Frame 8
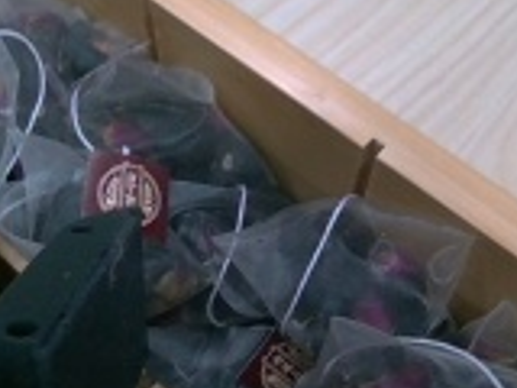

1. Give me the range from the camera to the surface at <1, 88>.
17.7 cm
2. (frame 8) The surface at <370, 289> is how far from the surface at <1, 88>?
10.2 cm
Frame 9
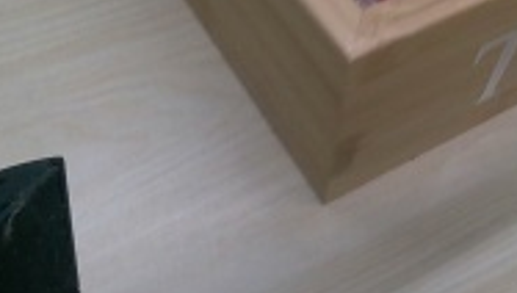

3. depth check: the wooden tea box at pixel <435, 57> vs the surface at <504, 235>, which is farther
The surface at <504, 235>
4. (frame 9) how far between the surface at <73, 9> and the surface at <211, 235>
12.0 cm
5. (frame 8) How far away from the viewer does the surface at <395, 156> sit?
15.4 cm
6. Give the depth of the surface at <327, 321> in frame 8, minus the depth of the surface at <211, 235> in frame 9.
-3.7 cm
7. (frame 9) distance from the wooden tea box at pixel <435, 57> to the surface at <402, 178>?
5.8 cm
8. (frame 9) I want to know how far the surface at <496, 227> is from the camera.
19.6 cm
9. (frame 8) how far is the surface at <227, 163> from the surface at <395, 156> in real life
4.4 cm
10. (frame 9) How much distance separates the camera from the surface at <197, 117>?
22.3 cm
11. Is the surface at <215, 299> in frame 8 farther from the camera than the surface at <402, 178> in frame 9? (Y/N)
N
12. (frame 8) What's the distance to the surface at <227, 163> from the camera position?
17.7 cm
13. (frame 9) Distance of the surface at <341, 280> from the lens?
18.8 cm
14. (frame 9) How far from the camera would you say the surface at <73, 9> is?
25.4 cm
